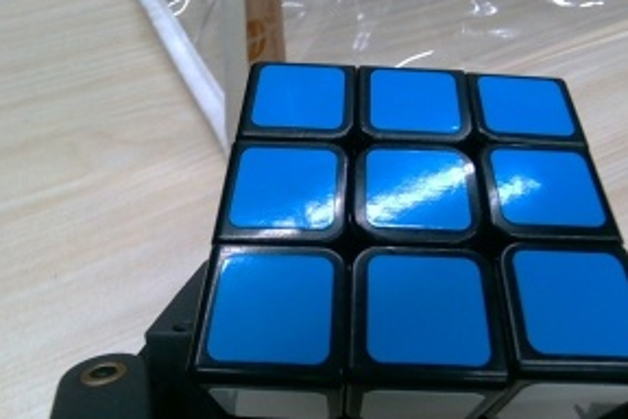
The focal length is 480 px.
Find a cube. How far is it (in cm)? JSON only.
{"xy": [271, 308], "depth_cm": 5.6}
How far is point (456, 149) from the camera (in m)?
0.071
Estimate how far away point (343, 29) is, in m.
0.237
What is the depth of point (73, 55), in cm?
22.4
